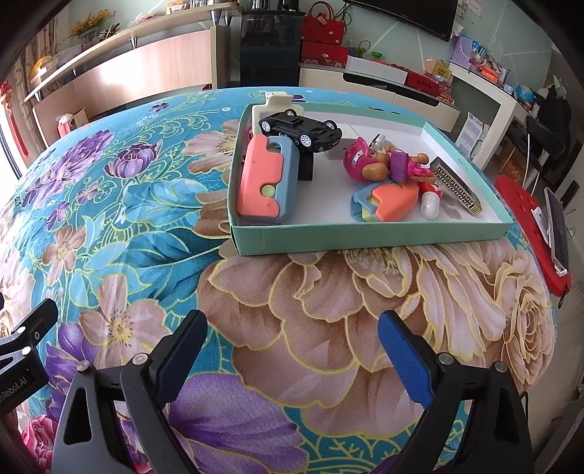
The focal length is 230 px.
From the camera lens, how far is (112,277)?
131mm

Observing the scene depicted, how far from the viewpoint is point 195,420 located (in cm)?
8.9

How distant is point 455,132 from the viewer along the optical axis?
4.586ft

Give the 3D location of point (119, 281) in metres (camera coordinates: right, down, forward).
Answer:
(-0.128, 0.023, 0.131)

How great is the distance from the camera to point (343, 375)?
0.110m

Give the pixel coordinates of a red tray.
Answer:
(533,233)

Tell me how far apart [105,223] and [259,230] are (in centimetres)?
16.3

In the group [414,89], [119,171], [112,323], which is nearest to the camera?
[112,323]

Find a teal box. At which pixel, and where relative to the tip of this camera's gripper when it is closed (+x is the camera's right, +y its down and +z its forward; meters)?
[365, 235], offset (0.050, -0.047, 0.019)

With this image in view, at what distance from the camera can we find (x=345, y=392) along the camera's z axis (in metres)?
0.105

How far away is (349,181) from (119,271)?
219mm

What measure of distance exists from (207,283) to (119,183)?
0.611 ft

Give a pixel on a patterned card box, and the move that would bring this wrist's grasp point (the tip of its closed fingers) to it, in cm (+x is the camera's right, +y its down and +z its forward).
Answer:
(458, 188), offset (17.8, -10.3, 5.4)

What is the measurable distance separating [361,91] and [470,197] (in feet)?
4.359

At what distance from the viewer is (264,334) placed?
0.403 feet

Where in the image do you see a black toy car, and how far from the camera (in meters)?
(303, 130), 0.157 meters

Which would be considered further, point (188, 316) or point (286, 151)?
point (286, 151)

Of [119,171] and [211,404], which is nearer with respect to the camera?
[211,404]

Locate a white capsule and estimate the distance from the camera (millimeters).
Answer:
(430, 205), 174 millimeters

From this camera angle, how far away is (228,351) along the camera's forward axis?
115 mm

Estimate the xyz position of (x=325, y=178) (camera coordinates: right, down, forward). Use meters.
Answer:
(0.033, -0.070, 0.206)

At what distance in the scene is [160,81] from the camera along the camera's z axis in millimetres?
945
